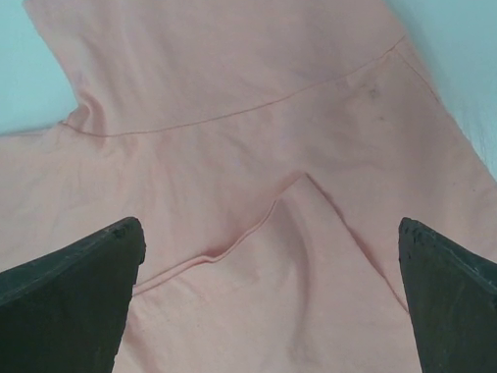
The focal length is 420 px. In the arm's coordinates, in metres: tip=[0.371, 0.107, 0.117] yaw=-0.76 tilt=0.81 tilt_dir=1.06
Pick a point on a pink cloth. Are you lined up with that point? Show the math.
Pink cloth: at (260, 133)
Going straight down, the gripper lands at: (317, 194)
Gap right in the picture ≈ -0.034 m
Gap up in the picture ≈ 0.036 m
Picture right, in the arm's axes = (cos(yaw), sin(yaw)) = (cos(-0.76), sin(-0.76)) = (0.725, -0.689)
Picture up, in the arm's axes = (-sin(yaw), cos(yaw)) = (0.689, 0.725)
Move = gap right * picture right + gap up * picture up = -0.034 * (0.725, -0.689) + 0.036 * (0.689, 0.725) = (0.000, 0.050) m
Goal = tip + move = (0.371, 0.107) + (0.000, 0.050) = (0.371, 0.157) m
Distance to move = sqrt(0.000^2 + 0.050^2) = 0.050 m
Lined up (within 0.02 m)? 0.050 >= 0.02, so no
